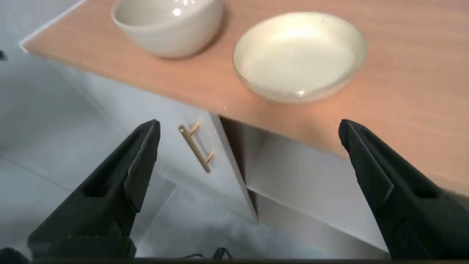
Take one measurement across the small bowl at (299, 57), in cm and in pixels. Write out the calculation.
Actual size ≈ 14.3 cm
Edge pixels: (233, 57), (364, 57)
Size in pixels = 364 − 233 = 131 px
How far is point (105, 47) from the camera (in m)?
0.42
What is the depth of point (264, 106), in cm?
27.2
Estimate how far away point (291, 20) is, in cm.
30.8
